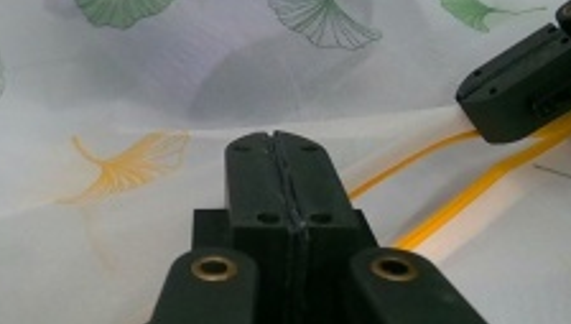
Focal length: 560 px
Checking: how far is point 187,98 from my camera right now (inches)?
9.8 inches
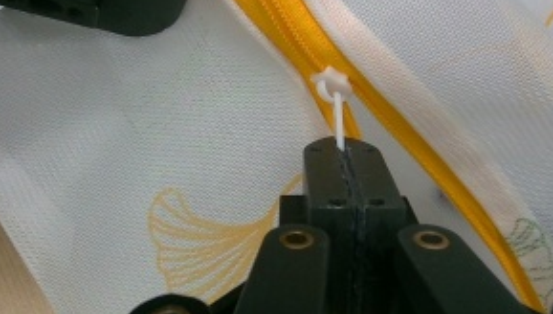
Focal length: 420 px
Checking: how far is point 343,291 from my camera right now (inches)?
2.9 inches
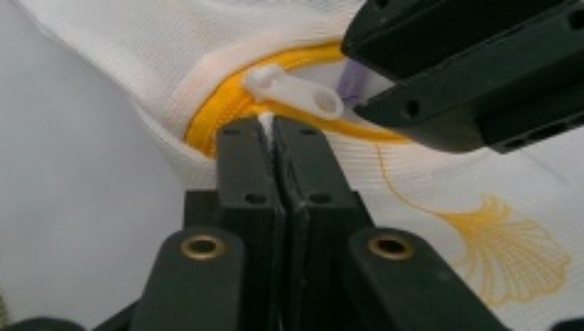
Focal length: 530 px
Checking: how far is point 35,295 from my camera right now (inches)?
6.2 inches
